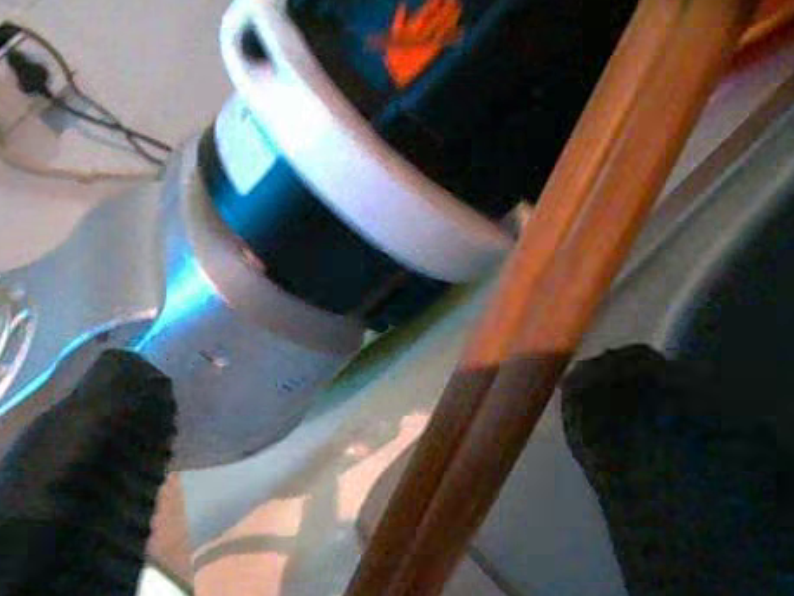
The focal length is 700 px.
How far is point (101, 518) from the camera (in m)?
0.070
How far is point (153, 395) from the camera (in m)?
0.090
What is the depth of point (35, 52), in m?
0.690
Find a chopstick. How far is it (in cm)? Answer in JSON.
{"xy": [673, 51], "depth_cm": 6.8}
